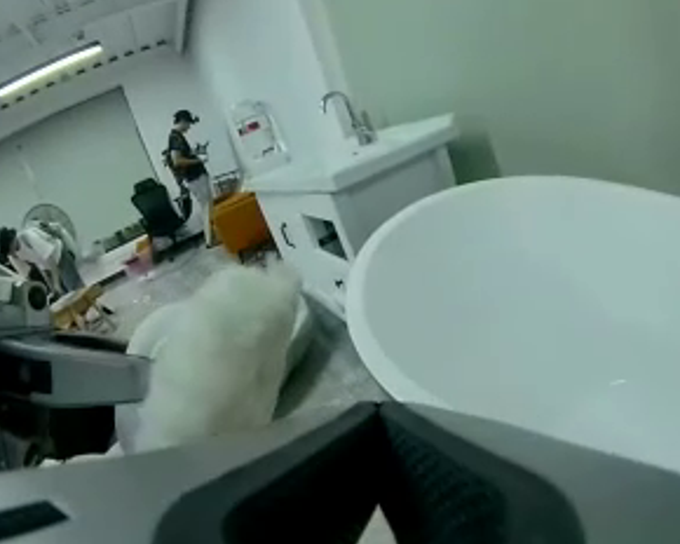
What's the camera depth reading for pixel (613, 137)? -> About 71.4 centimeters from the camera.
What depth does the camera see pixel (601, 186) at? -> 65.8 centimeters.
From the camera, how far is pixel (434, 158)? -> 105.4 centimeters or so.
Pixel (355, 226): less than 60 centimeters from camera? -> Nope.
